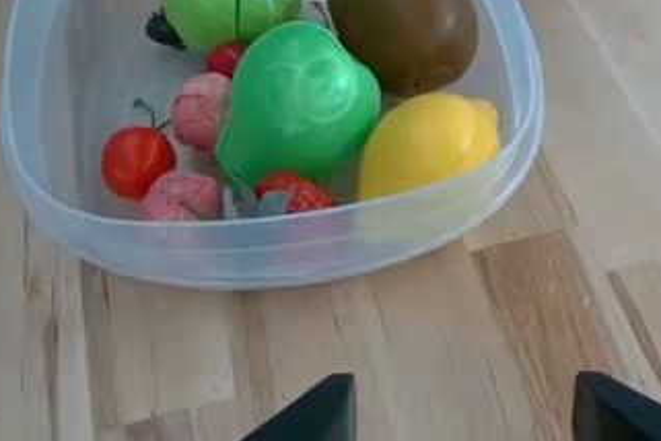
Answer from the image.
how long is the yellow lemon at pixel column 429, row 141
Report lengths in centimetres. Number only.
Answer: 4.5
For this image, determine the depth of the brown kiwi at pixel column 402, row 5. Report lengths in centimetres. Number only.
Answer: 22.7
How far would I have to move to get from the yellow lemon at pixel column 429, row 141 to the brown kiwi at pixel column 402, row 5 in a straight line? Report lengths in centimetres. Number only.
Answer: 5.5
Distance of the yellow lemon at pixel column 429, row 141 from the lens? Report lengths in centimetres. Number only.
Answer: 20.7
